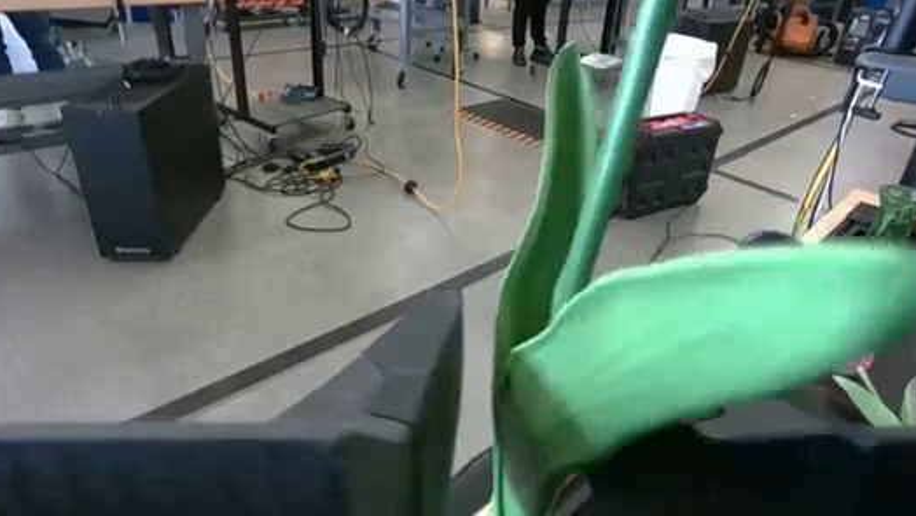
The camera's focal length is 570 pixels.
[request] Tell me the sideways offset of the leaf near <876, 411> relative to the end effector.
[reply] Right 27.6 centimetres
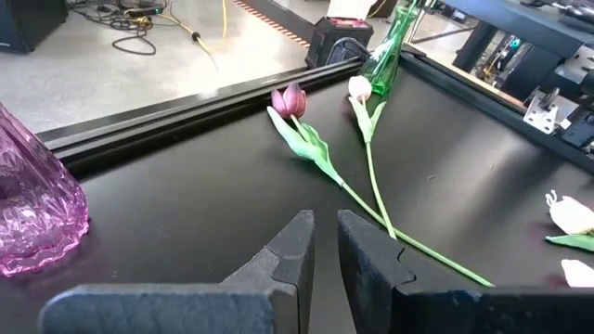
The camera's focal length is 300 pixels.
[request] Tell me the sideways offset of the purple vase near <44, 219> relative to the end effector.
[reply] Left 16.3 centimetres
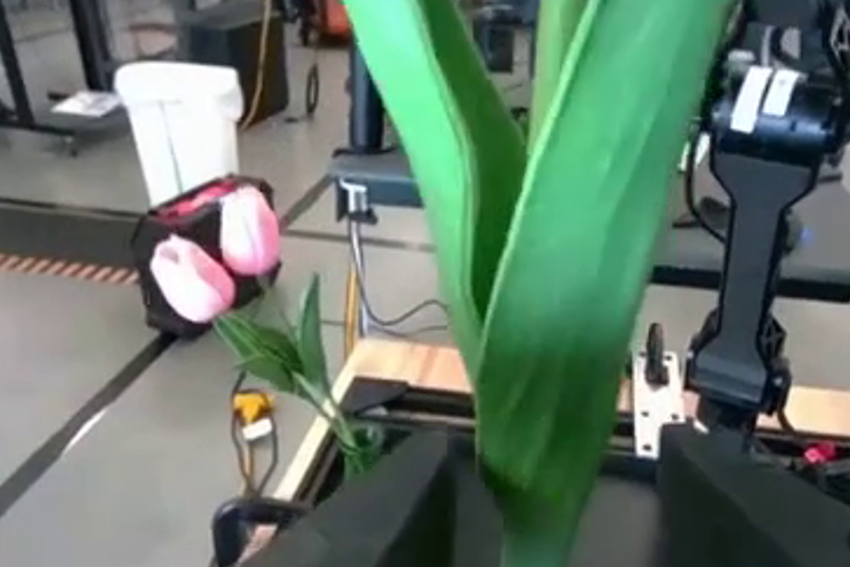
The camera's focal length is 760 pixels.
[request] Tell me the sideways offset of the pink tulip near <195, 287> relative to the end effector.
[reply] Left 16.7 centimetres
